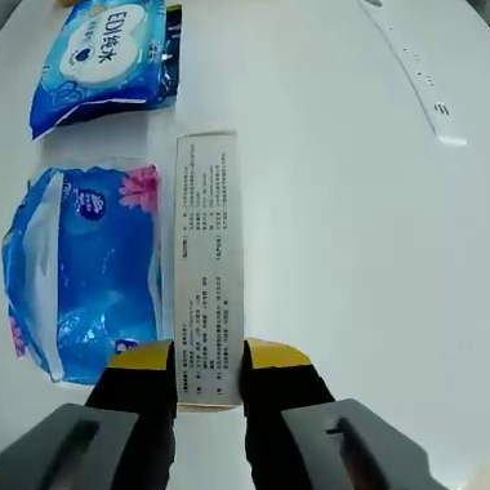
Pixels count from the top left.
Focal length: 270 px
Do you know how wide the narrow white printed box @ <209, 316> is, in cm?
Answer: Approximately 2.6 cm.
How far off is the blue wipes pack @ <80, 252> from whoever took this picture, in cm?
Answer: Approximately 11.7 cm.
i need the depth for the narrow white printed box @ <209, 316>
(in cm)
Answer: Approximately 9.9 cm.
